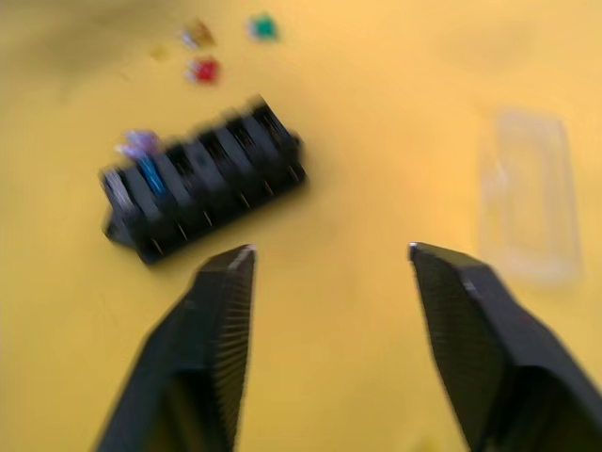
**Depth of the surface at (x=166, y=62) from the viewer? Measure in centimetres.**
24.3

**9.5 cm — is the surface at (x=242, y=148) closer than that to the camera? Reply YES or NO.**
NO.

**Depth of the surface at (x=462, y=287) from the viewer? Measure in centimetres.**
7.3

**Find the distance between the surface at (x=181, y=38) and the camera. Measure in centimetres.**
25.2

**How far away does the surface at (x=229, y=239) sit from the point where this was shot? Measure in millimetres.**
185

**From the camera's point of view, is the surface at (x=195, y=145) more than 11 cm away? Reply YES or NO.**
YES.

